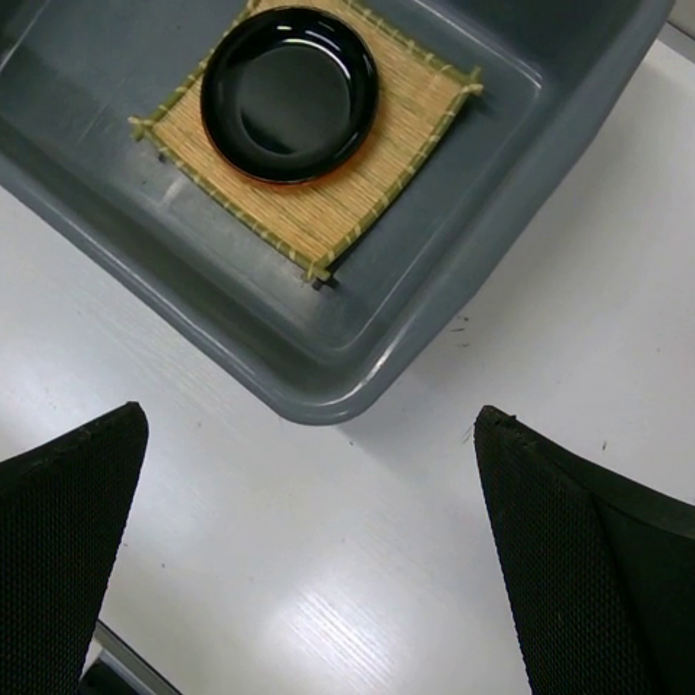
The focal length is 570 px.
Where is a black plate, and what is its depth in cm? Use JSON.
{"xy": [291, 80], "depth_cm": 48.7}
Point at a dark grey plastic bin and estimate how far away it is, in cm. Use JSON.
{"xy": [31, 86], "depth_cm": 52.8}
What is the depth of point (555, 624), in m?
0.10
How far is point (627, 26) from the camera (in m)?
0.34
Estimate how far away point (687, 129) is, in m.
0.47
